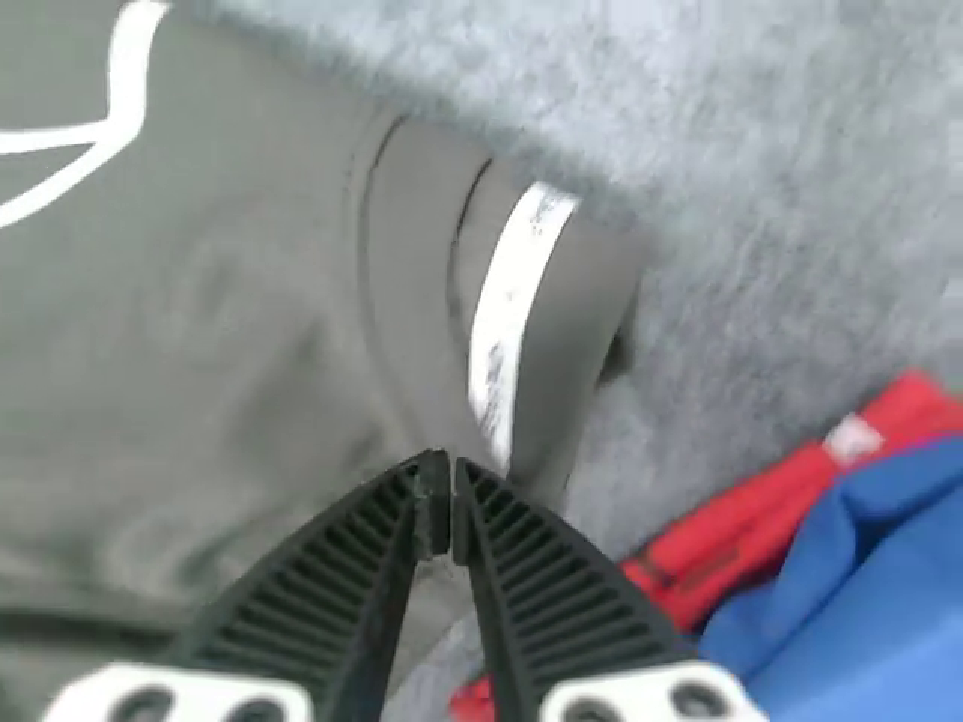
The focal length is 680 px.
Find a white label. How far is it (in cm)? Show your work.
Location: (504, 322)
Edges: (483, 426), (545, 184)
Apparent size = sqrt((545 - 483)^2 + (426 - 184)^2) = 250 px
Real size: about 5.9 cm
Depth = focal length * real size / apparent size = 680 * 5.9 / 250 = 16.0 cm
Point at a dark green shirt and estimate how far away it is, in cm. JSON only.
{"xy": [197, 333], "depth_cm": 15.8}
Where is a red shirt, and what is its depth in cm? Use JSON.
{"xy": [738, 549], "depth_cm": 16.8}
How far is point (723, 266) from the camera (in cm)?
16.8
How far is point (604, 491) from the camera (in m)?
0.181
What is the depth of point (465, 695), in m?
0.188
